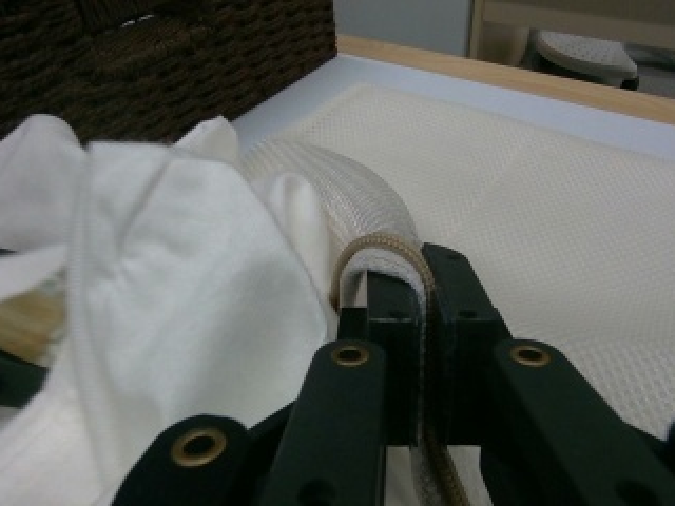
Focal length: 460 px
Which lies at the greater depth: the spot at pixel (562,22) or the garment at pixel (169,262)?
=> spot at pixel (562,22)
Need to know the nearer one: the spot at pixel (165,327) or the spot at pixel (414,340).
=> spot at pixel (414,340)
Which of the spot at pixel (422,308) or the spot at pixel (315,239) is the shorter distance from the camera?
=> spot at pixel (422,308)
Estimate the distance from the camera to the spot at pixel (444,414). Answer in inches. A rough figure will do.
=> 3
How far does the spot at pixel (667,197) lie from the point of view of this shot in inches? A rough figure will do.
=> 10
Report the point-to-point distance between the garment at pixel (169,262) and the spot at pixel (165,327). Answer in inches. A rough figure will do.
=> 1
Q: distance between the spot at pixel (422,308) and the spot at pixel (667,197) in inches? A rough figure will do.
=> 9
